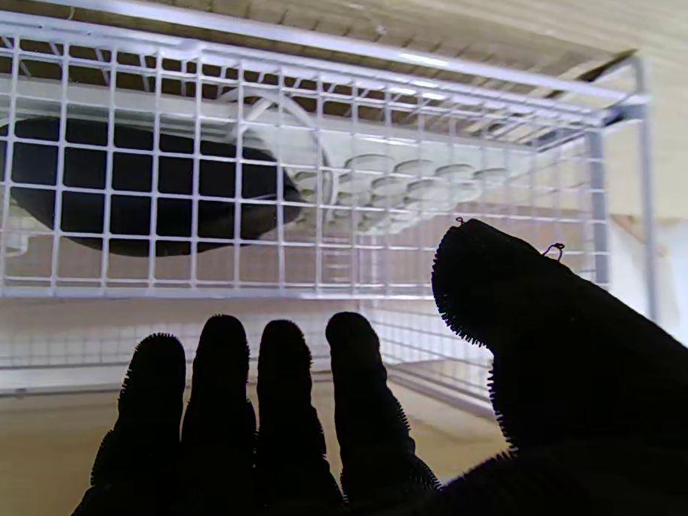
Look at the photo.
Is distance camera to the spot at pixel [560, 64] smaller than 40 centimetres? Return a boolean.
True
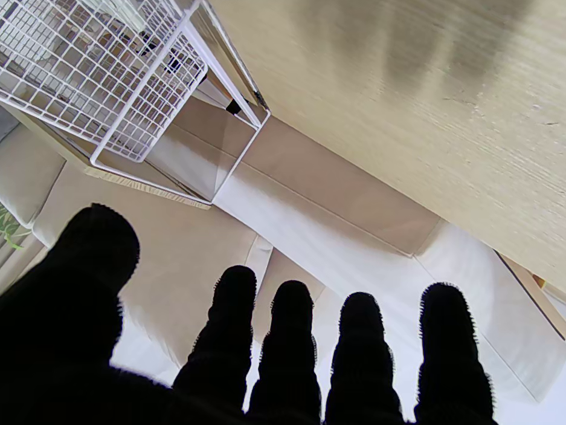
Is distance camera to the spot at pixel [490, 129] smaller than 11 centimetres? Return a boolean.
False
